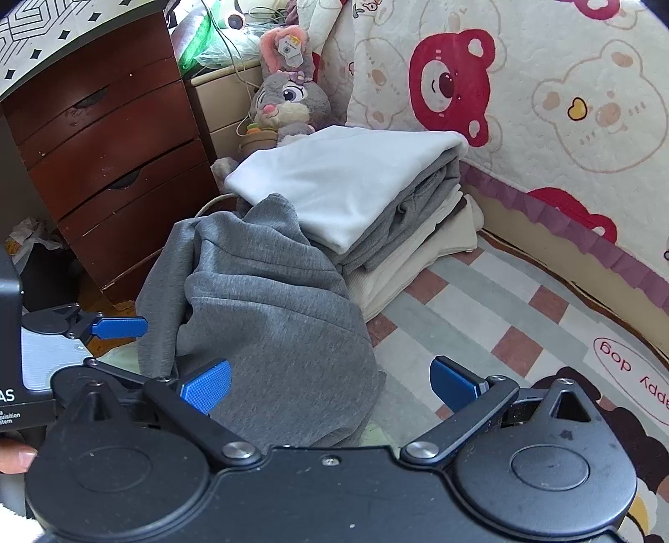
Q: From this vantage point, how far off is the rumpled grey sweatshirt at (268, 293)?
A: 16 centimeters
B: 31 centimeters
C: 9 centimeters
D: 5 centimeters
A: B: 31 centimeters
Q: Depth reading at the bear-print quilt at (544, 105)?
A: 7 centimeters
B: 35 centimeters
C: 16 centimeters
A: B: 35 centimeters
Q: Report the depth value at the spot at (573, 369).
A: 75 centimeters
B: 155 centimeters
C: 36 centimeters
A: C: 36 centimeters
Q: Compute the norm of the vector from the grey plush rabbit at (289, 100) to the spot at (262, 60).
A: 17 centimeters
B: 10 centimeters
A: A: 17 centimeters
